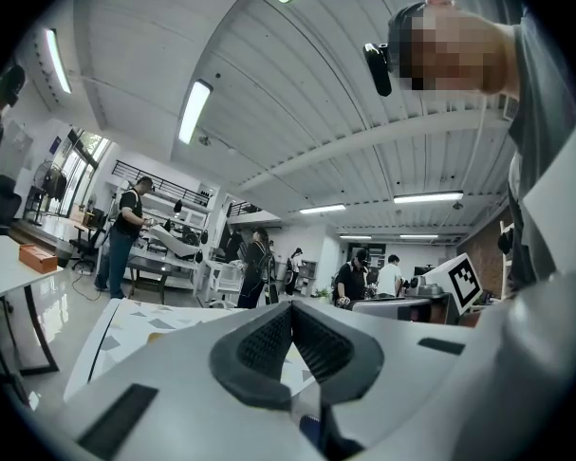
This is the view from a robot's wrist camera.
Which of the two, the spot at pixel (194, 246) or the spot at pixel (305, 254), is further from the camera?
The spot at pixel (305, 254).
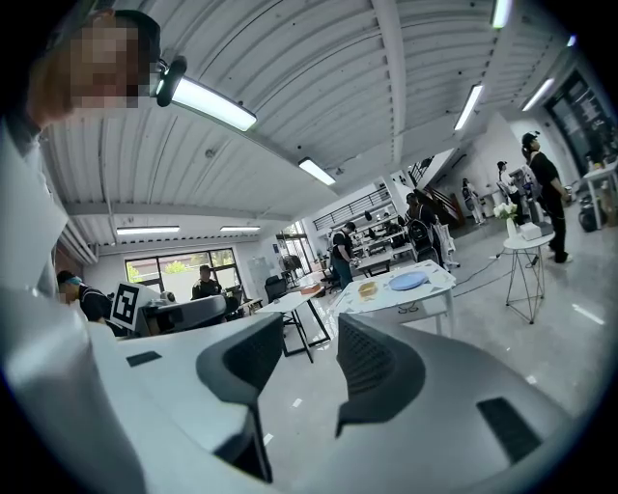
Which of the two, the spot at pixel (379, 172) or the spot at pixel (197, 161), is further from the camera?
The spot at pixel (379, 172).
